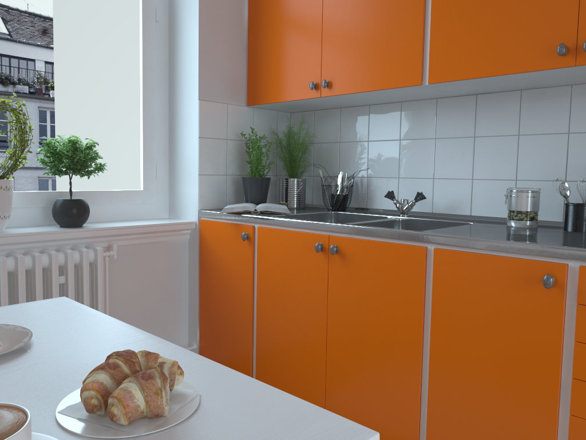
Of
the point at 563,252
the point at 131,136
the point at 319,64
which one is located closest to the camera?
the point at 563,252

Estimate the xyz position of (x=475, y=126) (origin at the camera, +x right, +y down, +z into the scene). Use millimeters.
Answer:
(872, -386, 2240)

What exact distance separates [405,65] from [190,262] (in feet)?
4.65

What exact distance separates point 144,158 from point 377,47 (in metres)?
1.27

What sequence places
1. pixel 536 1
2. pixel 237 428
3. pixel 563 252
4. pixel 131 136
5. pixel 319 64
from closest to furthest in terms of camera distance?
pixel 237 428, pixel 563 252, pixel 536 1, pixel 319 64, pixel 131 136

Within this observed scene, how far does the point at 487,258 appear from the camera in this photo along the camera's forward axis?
1552mm

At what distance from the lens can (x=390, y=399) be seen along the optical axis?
1820 millimetres

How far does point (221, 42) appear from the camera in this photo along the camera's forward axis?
261 centimetres

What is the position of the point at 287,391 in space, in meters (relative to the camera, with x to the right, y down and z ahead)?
(0.04, 0.76, 2.18)

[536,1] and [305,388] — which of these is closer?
[536,1]

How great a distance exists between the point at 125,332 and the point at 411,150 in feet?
6.19

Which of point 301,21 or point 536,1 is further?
point 301,21

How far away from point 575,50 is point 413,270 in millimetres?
878

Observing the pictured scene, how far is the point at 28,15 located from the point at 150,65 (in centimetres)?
60

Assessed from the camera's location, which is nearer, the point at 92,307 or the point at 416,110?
the point at 92,307

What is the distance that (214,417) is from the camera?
0.59 metres

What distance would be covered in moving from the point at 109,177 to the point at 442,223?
1.58m

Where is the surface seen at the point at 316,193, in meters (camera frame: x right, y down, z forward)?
(0.22, -0.12, 2.90)

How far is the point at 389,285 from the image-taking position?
1.80 m

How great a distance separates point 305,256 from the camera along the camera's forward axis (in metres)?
2.08

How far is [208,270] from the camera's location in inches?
99.9

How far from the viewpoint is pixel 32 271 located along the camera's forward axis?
2.00 meters

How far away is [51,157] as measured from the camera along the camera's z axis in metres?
2.16
